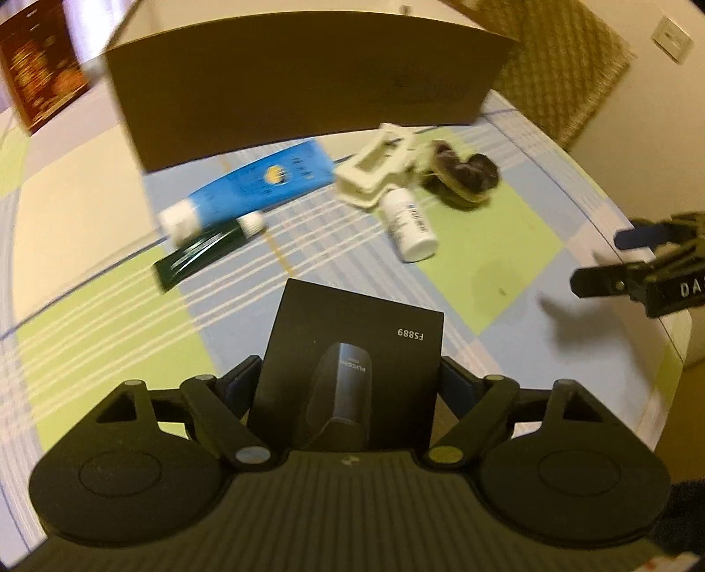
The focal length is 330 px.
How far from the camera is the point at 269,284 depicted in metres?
0.204

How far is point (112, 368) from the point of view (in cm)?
15.8

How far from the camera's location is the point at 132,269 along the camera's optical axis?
7.50 inches

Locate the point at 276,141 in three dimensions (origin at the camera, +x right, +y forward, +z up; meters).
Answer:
(-0.063, 0.259, 0.120)

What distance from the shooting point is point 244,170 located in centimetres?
22.1

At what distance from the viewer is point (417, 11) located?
1.044 ft

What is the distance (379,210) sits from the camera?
245 mm

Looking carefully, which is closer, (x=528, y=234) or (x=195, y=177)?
(x=195, y=177)

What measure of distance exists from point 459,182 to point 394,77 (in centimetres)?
10.7

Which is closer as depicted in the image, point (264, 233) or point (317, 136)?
point (264, 233)

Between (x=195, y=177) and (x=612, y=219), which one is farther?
(x=612, y=219)

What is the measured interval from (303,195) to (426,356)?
159mm

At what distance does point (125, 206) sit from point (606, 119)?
95.4 cm

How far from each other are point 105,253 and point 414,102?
0.290 meters

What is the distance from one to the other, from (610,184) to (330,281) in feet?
2.833

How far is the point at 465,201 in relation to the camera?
26.3cm

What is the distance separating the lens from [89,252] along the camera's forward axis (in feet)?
0.617

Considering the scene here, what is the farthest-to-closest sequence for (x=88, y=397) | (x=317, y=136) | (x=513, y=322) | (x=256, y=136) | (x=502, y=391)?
(x=317, y=136), (x=256, y=136), (x=513, y=322), (x=88, y=397), (x=502, y=391)

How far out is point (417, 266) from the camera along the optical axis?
226mm

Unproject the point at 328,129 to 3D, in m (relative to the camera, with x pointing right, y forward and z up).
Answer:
(-0.019, 0.268, 0.134)

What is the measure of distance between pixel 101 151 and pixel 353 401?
1.045 ft

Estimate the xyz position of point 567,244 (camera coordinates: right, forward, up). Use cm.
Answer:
(20.6, 26.2, 3.5)

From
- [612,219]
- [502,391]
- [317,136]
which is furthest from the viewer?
[612,219]
